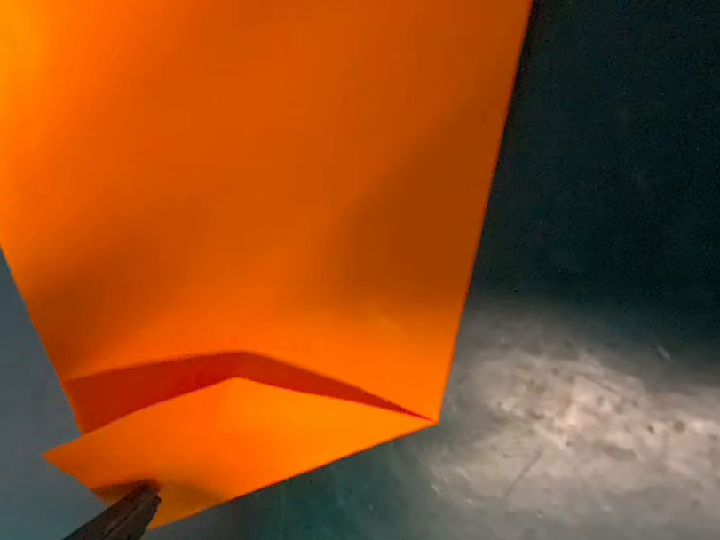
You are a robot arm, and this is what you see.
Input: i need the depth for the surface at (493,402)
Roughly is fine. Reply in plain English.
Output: The camera is 13 cm from the surface at (493,402).
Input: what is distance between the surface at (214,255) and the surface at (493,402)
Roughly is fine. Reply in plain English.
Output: Straight line: 6 cm.
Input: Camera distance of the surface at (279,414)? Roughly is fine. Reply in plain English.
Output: Roughly 14 cm from the viewpoint.
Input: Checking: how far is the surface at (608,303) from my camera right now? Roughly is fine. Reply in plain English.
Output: Maybe 11 cm.
